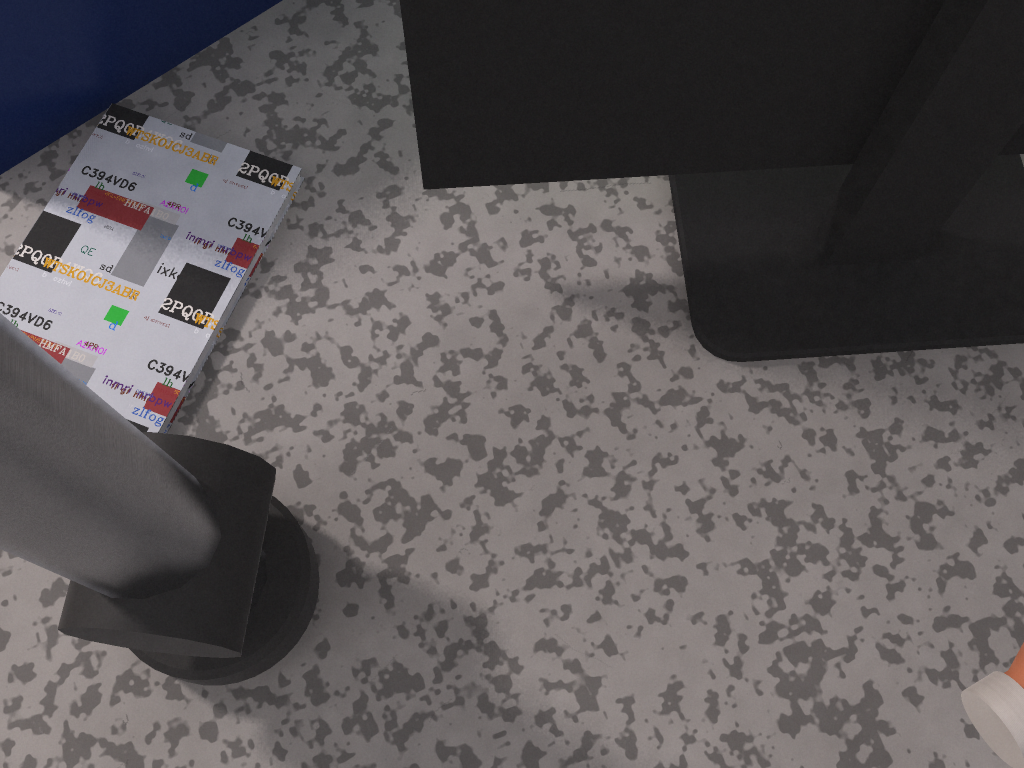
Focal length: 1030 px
Range to the book @ x=145, y=259?
1: 0.608 m
2: 1.086 m
1

Pixel x=151, y=659 closer than pixel x=845, y=389?
1: No
2: Yes
2

From this vantage point, how far off is pixel x=538, y=145?
1: 0.522 m
2: 0.306 m
3: 0.179 m
1

Of pixel x=60, y=578 and pixel x=505, y=186, which one is farther from the camera?
1: pixel x=60, y=578
2: pixel x=505, y=186
2

Report the depth value at pixel x=996, y=246.
1: 0.086 m
2: 0.320 m
3: 0.166 m
4: 0.618 m
4

Tell me how far it is between pixel x=438, y=199 and the book @ x=145, y=259.
1: 0.102 m
2: 0.178 m
2

From pixel x=60, y=578, how far is pixel x=996, y=246?
1: 0.398 m
2: 0.279 m
3: 0.566 m
4: 0.805 m
3

Need depth of pixel x=438, y=199 from the camera.
1: 0.638 m
2: 0.324 m
1

